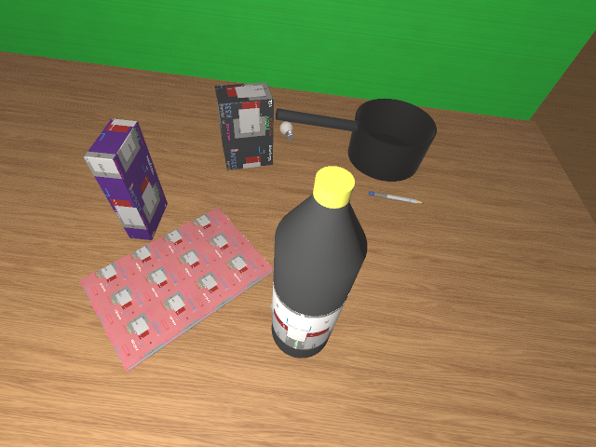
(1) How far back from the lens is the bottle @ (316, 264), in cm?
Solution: 27.3
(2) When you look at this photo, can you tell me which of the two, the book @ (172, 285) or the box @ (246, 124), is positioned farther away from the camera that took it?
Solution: box
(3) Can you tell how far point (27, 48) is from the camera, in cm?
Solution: 93.6
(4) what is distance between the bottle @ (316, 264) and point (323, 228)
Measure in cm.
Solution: 3.4
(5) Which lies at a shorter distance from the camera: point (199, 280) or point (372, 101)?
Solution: point (199, 280)
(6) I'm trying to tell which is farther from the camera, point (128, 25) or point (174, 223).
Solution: point (128, 25)
